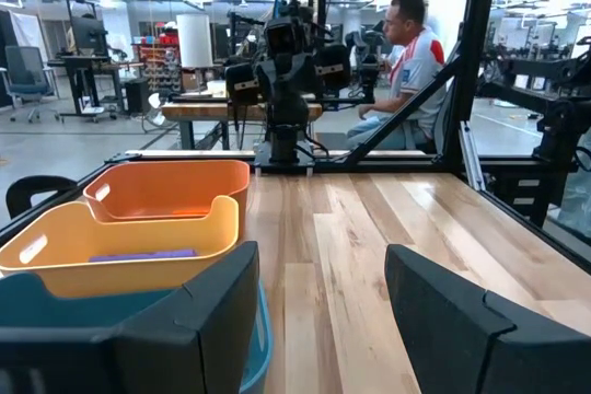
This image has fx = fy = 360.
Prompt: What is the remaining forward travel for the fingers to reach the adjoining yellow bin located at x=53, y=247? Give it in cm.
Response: 22.8 cm.

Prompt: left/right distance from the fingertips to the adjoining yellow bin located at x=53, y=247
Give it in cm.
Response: Left 26.6 cm.

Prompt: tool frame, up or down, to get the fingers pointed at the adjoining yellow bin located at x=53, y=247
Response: Down.

